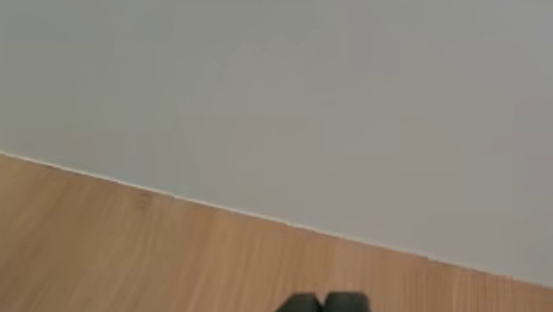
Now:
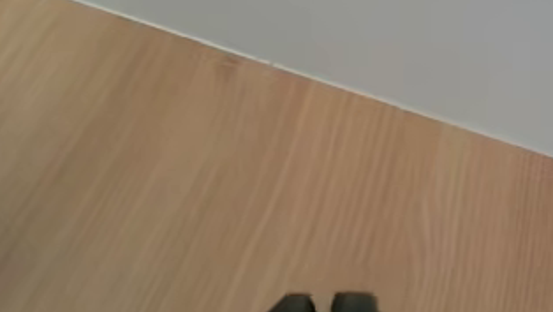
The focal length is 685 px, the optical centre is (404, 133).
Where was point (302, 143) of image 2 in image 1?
[216, 256]
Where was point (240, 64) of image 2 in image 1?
[155, 198]
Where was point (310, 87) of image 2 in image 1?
[220, 214]
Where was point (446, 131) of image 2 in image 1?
[341, 244]
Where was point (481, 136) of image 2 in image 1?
[372, 246]
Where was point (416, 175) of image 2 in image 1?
[319, 277]
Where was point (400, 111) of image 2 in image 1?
[300, 230]
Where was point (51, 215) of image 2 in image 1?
out of view
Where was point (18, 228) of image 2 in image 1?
out of view
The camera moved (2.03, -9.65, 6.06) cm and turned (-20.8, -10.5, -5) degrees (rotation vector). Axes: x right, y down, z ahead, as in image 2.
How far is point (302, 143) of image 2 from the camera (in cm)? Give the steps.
Same point in image 1: (216, 256)
Lens distortion: small
Without the rotation = (216, 256) rotated by (20.8, 10.5, 5) degrees = (348, -7)
Disparity in y = -7 − 143 = -150 px
Pixels from centre = -7 − 133 = -140 px
Depth = (focal length × move down − pixels from centre × move ahead) / disparity = (685 × (-9.65) − (-140) × 6.06) / (-150) = (-6610.25 − (-848.4)) / (-150) = -5761.85 / (-150) = 38.4 cm
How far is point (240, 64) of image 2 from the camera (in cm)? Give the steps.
Same point in image 1: (155, 198)
Lens distortion: small
Without the rotation = (155, 198) rotated by (20.8, 10.5, 5) degrees = (291, -70)
Disparity in y = -70 − 64 = -134 px
Pixels from centre = -70 − 133 = -203 px
Depth = (focal length × move down − pixels from centre × move ahead) / disparity = (685 × (-9.65) − (-203) × 6.06) / (-134) = (-6610.25 − (-1230.18)) / (-134) = -5380.07 / (-134) = 40.1 cm
